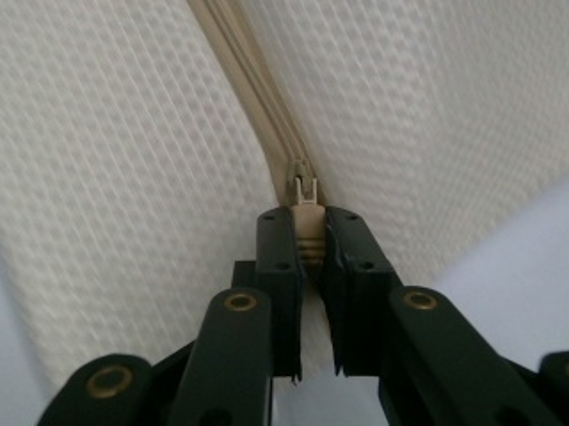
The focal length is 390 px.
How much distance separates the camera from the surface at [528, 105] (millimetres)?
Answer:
151 mm.
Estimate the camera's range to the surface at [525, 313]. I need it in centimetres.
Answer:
15.3 cm.
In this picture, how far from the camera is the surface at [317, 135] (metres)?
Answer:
0.116 m.
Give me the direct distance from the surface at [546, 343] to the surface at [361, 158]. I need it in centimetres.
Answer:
10.9 cm.
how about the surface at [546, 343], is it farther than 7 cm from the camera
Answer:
Yes.
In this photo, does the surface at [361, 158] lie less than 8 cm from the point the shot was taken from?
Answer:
No.
